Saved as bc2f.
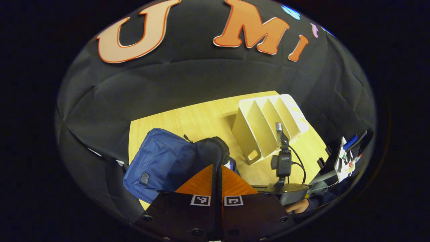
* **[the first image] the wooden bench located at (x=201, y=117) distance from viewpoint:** 58.3 cm
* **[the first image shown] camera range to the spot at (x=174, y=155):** 34.9 cm
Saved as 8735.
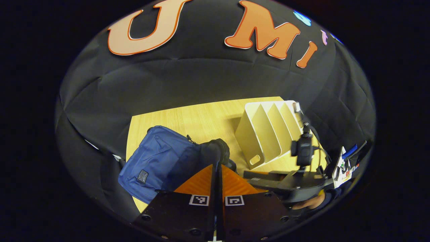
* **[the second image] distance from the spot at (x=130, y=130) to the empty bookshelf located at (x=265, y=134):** 66.7 cm
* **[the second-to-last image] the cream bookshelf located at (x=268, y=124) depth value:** 37.6 cm
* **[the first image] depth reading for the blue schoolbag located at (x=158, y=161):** 31.7 cm
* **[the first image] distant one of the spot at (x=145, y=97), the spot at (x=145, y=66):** the spot at (x=145, y=97)
